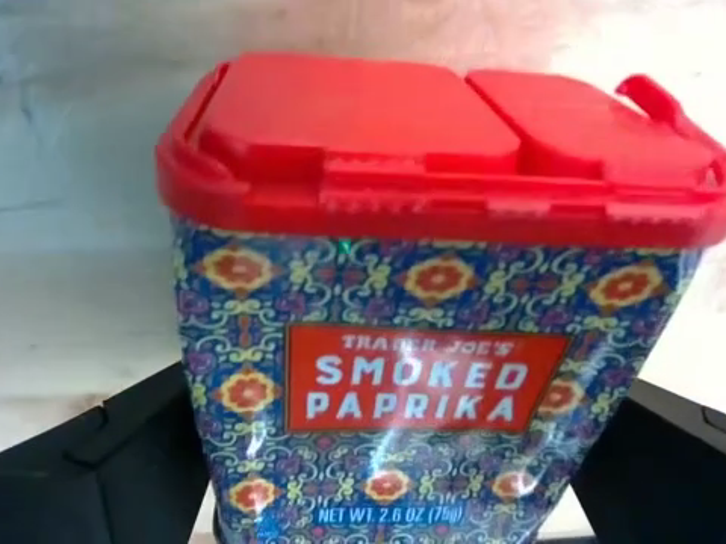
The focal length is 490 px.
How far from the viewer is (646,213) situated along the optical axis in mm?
54

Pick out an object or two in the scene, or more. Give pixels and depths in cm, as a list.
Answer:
- smoked paprika tin (415, 363): 6.4 cm

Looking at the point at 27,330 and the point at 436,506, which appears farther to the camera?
the point at 27,330

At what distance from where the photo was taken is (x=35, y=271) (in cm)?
10.3

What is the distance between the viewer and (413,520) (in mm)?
82

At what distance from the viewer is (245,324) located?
58 millimetres

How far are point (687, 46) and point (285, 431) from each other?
0.098 meters

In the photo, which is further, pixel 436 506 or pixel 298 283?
pixel 436 506

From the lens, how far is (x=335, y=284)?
0.184 ft

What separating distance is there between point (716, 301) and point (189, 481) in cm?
13.5

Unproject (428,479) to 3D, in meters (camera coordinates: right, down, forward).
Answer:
(0.010, 0.032, 0.076)

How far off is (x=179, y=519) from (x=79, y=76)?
3.02 inches

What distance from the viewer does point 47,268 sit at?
0.103 m

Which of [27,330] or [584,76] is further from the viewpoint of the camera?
[27,330]

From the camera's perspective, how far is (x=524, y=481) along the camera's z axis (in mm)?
79

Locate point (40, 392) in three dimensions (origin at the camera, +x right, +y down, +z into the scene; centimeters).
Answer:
(-8.6, 3.2, 12.5)

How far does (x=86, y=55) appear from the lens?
0.080 m

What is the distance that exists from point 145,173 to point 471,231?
69mm
